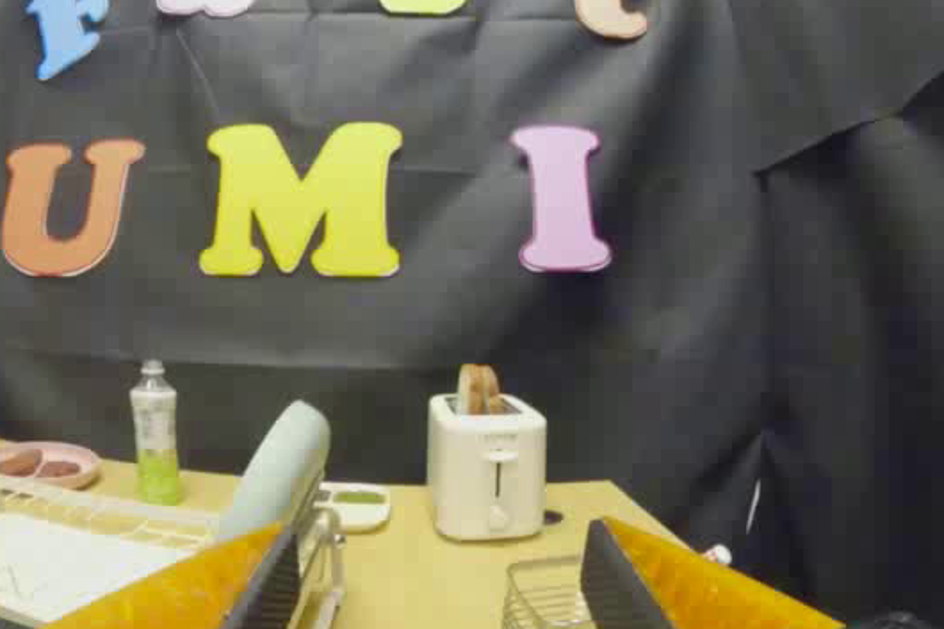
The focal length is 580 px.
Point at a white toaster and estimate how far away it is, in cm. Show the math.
Position in the image: (487, 467)
Edge pixels: (428, 466), (544, 466)
Span in pixels = 544 - 428 = 116 px
Real span ≈ 12.9 cm
Depth = focal length * real span / span in pixels = 580 * 12.9 / 116 = 64.5 cm
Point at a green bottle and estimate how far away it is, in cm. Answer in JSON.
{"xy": [155, 432], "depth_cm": 65.7}
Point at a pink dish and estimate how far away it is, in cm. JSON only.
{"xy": [41, 464], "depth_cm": 69.7}
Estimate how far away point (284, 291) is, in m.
0.92
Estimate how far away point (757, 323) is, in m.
0.94
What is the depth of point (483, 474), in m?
0.60
